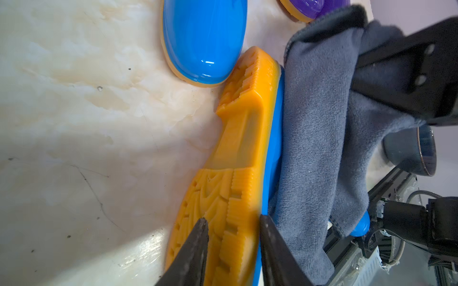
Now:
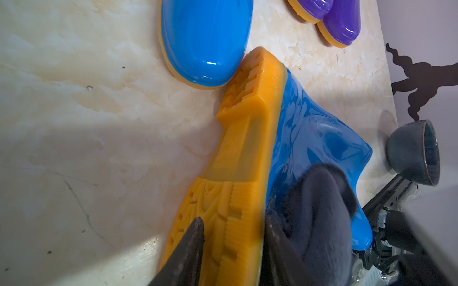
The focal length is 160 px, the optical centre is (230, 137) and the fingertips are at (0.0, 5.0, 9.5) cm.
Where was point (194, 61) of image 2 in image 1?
[194, 61]
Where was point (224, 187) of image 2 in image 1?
[225, 174]
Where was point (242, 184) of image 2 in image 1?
[242, 169]
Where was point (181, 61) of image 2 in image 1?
[183, 61]
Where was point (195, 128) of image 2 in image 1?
[196, 123]
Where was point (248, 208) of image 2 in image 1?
[247, 189]
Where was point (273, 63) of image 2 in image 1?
[267, 60]
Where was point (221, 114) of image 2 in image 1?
[221, 110]
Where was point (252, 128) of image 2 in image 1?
[249, 121]
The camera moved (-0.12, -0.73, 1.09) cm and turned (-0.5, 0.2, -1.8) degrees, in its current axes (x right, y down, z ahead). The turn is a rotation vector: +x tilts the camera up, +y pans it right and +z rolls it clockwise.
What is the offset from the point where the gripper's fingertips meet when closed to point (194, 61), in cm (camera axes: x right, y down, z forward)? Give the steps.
Match in image 1: (194, 61)
Lens distortion: small
Corrected for the turn = (194, 61) rotated by (0.5, -0.2, 1.8) degrees = (196, 58)
Parallax in y = 58 - 61 = -3 px, too small to triangulate
Depth by eye ~ 12.2 cm
Right of the camera ~ -2.7 cm
Down from the camera ~ -5.5 cm
From the fingertips = (right, down, depth) - fingertips = (-2.7, -5.5, 12.2) - (0.0, 5.0, 9.5) = (-2.7, -10.5, 2.7) cm
Between the fingers? no
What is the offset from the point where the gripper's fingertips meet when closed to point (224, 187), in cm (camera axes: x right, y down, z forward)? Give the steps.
Match in image 1: (225, 174)
Lens distortion: small
Corrected for the turn = (225, 174) rotated by (0.5, -0.2, 1.8) degrees = (223, 172)
Parallax in y = 172 - 187 = -15 px
Pixels from centre = 172 - 137 = 35 px
Depth = (focal length * move down - pixels from centre * move ahead) / parallax = (160 * (-0.73) - 35 * 1.09) / (-15) = (-116.8 - 38.15) / (-15) = -154.95 / (-15) = 10.3 cm
Right of the camera ~ -0.4 cm
Down from the camera ~ 3.0 cm
From the fingertips = (right, down, depth) - fingertips = (-0.4, 3.0, 10.3) - (0.0, 5.0, 9.5) = (-0.4, -2.0, 0.8) cm
Between the fingers? no
